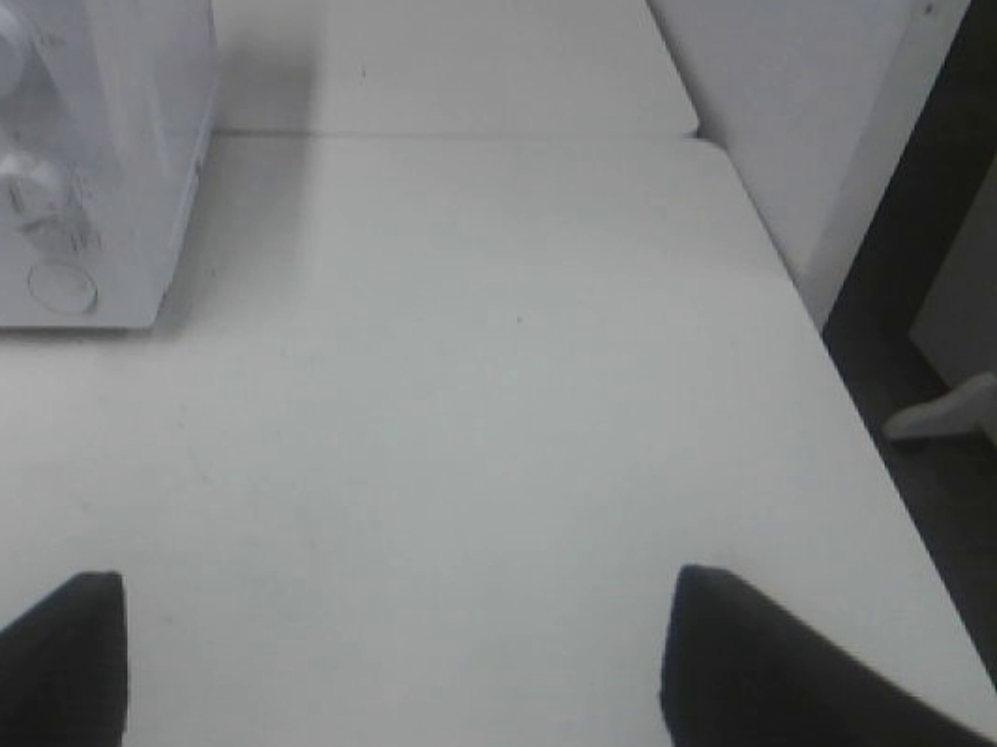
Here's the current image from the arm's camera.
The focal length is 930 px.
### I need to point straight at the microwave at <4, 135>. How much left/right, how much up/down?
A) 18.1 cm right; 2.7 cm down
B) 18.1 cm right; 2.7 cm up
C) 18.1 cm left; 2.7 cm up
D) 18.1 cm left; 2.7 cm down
C

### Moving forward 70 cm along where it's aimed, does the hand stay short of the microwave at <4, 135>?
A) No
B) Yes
A

